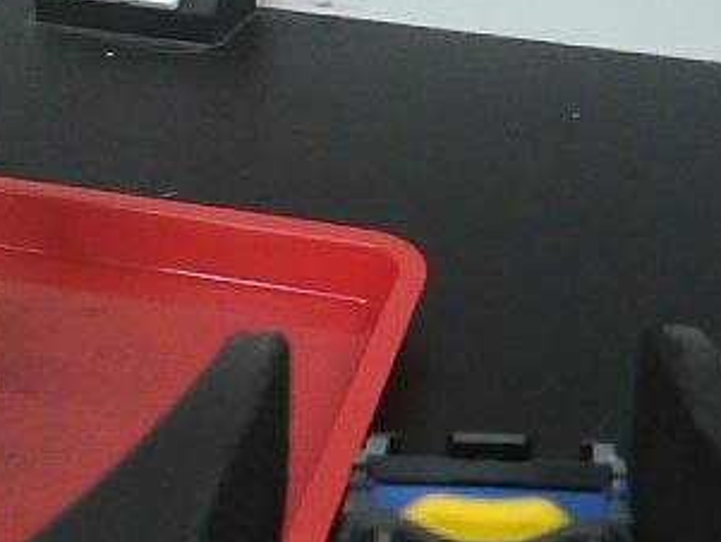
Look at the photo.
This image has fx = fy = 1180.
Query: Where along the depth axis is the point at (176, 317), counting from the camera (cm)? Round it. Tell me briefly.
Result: Estimated at 61 centimeters.
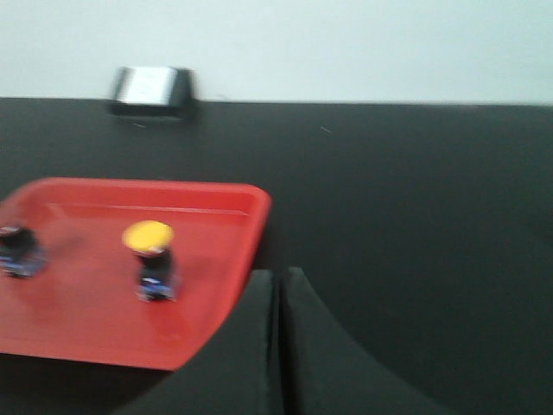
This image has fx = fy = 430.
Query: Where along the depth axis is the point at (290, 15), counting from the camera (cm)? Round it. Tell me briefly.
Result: Estimated at 77 centimeters.
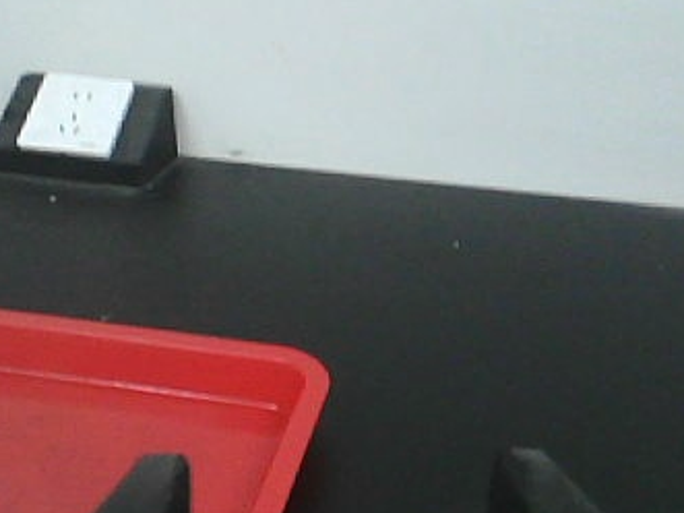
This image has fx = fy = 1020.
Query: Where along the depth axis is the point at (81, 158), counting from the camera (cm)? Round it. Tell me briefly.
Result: Estimated at 90 centimeters.
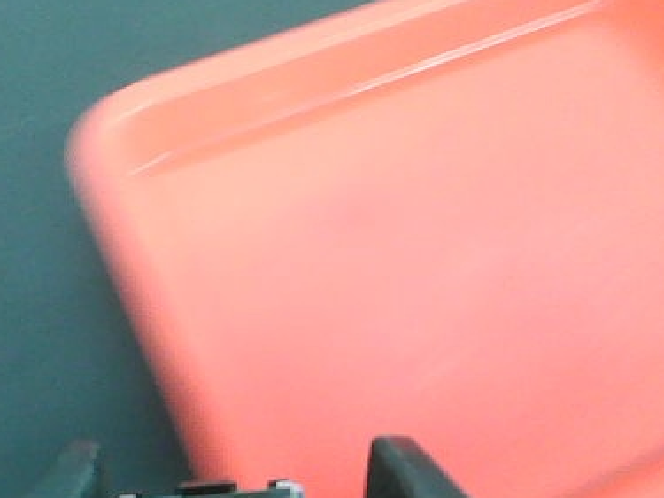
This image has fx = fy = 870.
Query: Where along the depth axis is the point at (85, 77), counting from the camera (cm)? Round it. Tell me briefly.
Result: Estimated at 44 centimeters.
